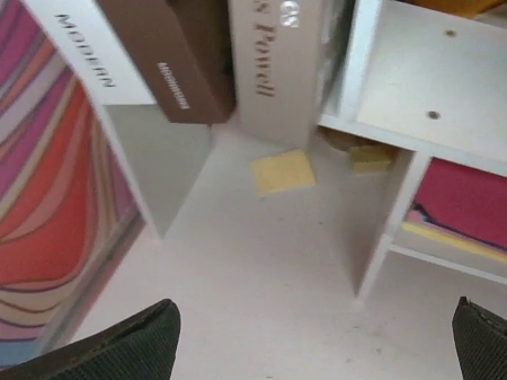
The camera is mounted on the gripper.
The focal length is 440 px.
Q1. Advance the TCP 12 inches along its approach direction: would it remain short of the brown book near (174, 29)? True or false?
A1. False.

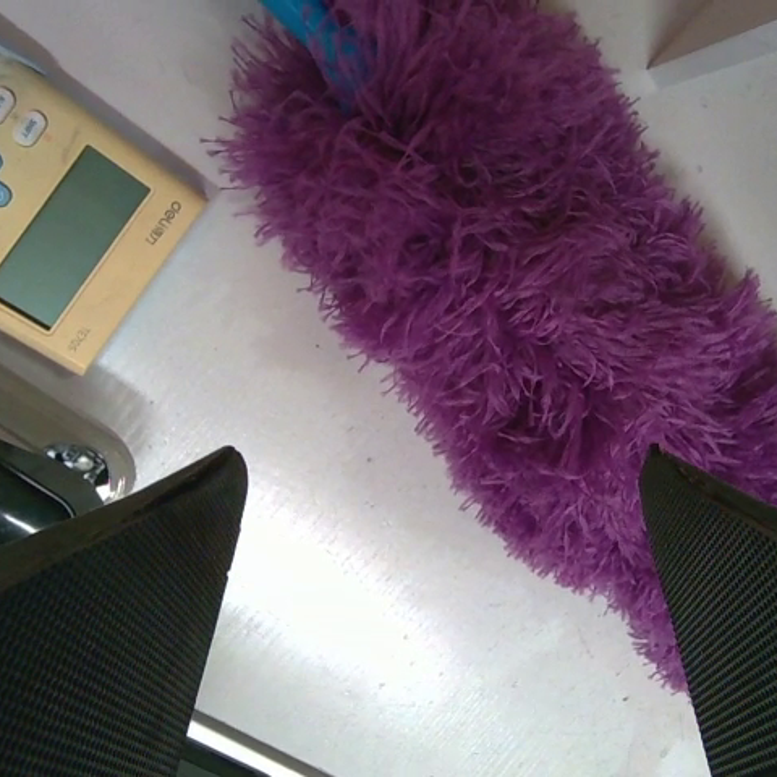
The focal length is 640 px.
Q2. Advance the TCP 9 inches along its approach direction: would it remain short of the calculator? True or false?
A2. False.

